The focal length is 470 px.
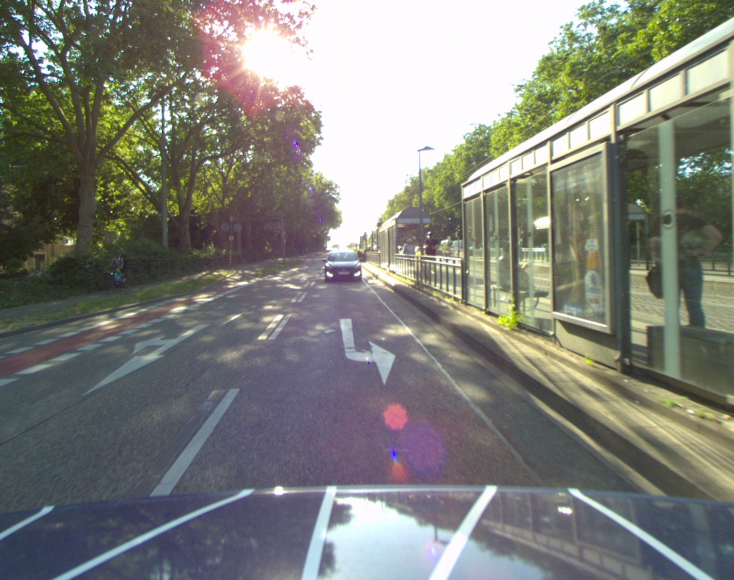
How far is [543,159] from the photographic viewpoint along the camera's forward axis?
608 centimetres

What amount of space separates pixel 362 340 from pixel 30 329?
7616 millimetres

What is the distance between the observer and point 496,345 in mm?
7212

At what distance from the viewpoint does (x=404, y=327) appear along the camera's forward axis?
9828 millimetres

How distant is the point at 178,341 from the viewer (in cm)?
896

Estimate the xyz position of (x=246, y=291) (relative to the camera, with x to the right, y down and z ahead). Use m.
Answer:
(-5.11, 0.02, 19.37)

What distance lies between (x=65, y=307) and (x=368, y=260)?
2904cm

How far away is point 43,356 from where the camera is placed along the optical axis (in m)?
7.92

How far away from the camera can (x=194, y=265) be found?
30555 millimetres

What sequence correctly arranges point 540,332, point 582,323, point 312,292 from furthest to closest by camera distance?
point 312,292 > point 540,332 > point 582,323

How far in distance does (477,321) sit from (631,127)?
16.8 ft

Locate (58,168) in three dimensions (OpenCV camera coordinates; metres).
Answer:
(-19.72, -7.71, 28.10)

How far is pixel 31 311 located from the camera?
1318cm

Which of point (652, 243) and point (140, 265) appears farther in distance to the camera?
point (140, 265)

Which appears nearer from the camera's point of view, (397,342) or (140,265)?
(397,342)

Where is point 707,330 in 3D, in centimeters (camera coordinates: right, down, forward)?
(352, 40, 528)

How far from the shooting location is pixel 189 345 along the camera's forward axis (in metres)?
8.53

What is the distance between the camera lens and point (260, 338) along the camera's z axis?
29.4 ft

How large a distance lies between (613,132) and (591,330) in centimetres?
196

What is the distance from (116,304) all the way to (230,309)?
13.9 ft

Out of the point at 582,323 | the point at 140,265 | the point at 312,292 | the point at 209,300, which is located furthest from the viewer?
the point at 140,265

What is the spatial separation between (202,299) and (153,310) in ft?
9.16

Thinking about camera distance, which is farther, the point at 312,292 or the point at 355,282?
the point at 355,282
